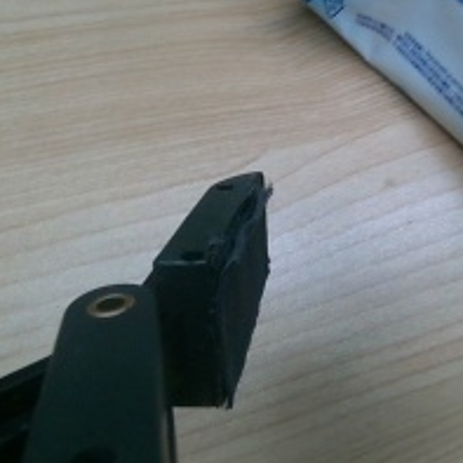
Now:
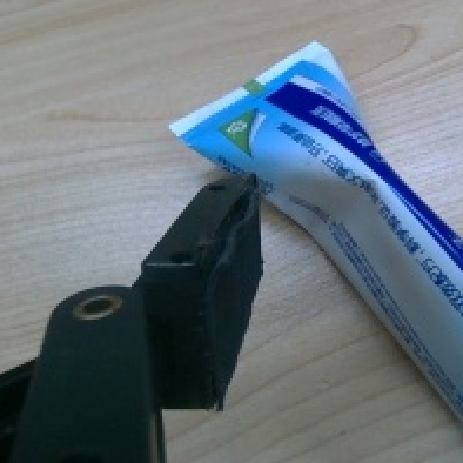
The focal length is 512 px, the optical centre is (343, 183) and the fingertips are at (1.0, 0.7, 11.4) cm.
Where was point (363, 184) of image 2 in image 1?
out of view
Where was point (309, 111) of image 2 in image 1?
out of view
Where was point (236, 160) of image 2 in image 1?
out of view
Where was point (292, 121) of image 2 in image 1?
out of view
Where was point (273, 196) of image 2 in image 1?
[341, 21]
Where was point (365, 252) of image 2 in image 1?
[432, 51]
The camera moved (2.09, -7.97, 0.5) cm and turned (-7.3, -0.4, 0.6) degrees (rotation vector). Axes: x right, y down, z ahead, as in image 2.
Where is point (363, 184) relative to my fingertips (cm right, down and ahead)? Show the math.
Match in image 1: out of view, so can't triangulate
Depth ≈ 13.2 cm
Right of the camera = (x - centre x) · depth / focal length = (363 - 343) · 13.2 / 512 = 0.5 cm
Down from the camera = (y - centre y) · depth / focal length = (184 - 183) · 13.2 / 512 = 0.0 cm
From the fingertips = (right, down, depth) - fingertips = (0.5, 0.0, 13.2) - (1.0, 0.7, 11.4) = (-0.5, -0.7, 1.8) cm
Is that point where the fingertips would close? no
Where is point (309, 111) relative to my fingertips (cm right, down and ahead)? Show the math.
Match in image 1: out of view, so can't triangulate
Depth ≈ 14.9 cm
Right of the camera = (x - centre x) · depth / focal length = (309 - 343) · 14.9 / 512 = -1.0 cm
Down from the camera = (y - centre y) · depth / focal length = (111 - 183) · 14.9 / 512 = -2.1 cm
From the fingertips = (right, down, depth) - fingertips = (-1.0, -2.1, 14.9) - (1.0, 0.7, 11.4) = (-2.0, -2.8, 3.5) cm
Is that point where the fingertips would close? no
